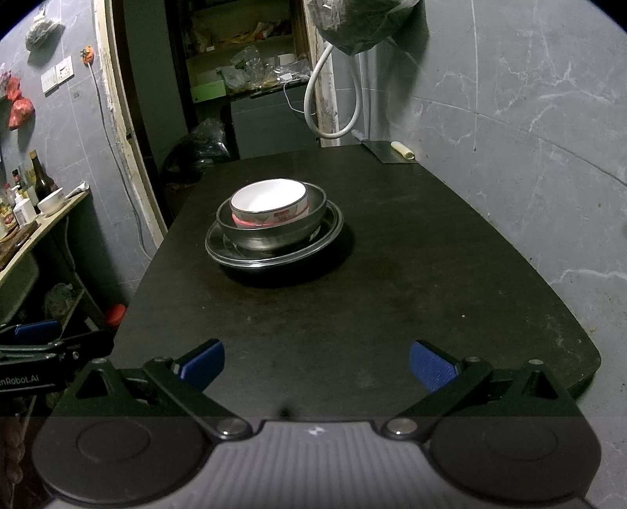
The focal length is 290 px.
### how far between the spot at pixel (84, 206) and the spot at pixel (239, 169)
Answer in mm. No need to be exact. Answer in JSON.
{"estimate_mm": 804}

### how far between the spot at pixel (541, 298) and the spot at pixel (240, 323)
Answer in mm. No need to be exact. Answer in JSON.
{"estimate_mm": 305}

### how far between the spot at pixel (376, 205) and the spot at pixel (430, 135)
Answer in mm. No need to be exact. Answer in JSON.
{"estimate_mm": 217}

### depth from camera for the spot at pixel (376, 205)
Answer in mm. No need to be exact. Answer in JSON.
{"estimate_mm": 415}

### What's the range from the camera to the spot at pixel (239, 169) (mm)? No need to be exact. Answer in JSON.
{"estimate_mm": 633}

